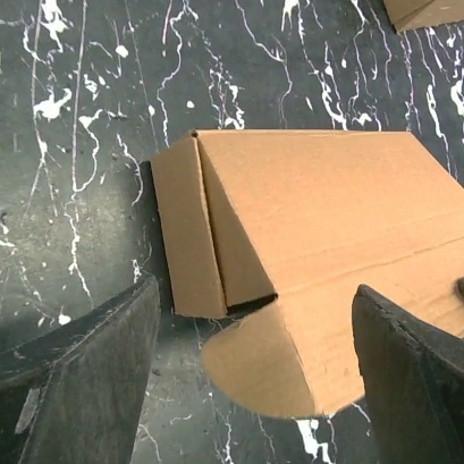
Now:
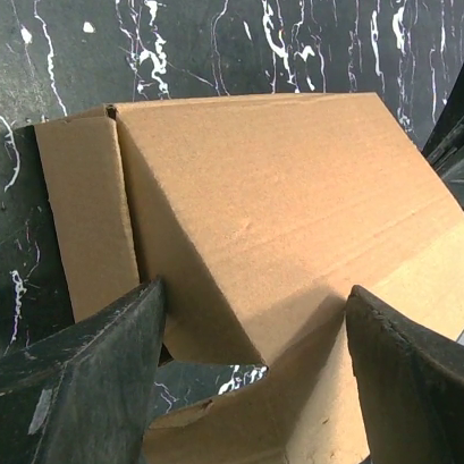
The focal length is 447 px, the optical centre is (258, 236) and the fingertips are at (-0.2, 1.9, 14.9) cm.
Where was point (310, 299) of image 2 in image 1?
[320, 261]
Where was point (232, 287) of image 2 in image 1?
[259, 243]
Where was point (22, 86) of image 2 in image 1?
[147, 140]
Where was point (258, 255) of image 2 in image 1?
[282, 228]
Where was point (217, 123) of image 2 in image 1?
[265, 145]
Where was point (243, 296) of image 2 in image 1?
[267, 250]
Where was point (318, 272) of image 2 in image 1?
[329, 245]
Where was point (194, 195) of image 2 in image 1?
[242, 187]
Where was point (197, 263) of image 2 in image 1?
[239, 227]
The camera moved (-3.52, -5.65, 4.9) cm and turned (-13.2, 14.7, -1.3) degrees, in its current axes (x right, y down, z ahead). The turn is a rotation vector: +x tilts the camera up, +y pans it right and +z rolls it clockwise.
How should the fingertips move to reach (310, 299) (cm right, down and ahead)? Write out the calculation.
In image 1: (320, 261)
Lens distortion: small
Corrected for the turn = (320, 261) rotated by (13.2, -14.7, 1.3) degrees = (205, 157)
Parallax in y = 157 - 299 = -142 px
Pixels from centre = 157 - 236 = -79 px
Depth = (focal length * move down - pixels from centre * move ahead) / parallax = (447 * (-5.65) - (-79) * 4.9) / (-142) = (-2525.55 - (-387.1)) / (-142) = -2138.45 / (-142) = 15.1 cm
Right of the camera = (x - centre x) * depth / focal length = (310 - 258) * 15.1 / 447 = 1.8 cm
Down from the camera = (y - centre y) * depth / focal length = (299 - 236) * 15.1 / 447 = 2.1 cm
From the fingertips = (right, down, depth) - fingertips = (1.8, 2.1, 15.1) - (-0.2, 1.9, 14.9) = (2.0, 0.2, 0.2) cm
If I closed now, would that point be between the fingertips? yes
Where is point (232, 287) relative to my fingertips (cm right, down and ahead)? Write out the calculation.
In image 1: (259, 243)
Lens distortion: small
Corrected for the turn = (259, 243) rotated by (13.2, -14.7, 1.3) degrees = (141, 135)
Parallax in y = 135 - 287 = -152 px
Pixels from centre = 135 - 236 = -101 px
Depth = (focal length * move down - pixels from centre * move ahead) / parallax = (447 * (-5.65) - (-101) * 4.9) / (-152) = (-2525.55 - (-494.9)) / (-152) = -2030.65 / (-152) = 13.4 cm
Right of the camera = (x - centre x) * depth / focal length = (232 - 258) * 13.4 / 447 = -0.8 cm
Down from the camera = (y - centre y) * depth / focal length = (287 - 236) * 13.4 / 447 = 1.5 cm
From the fingertips = (right, down, depth) - fingertips = (-0.8, 1.5, 13.4) - (-0.2, 1.9, 14.9) = (-0.6, -0.4, -1.5) cm
If I closed now, would that point be between the fingertips? maybe
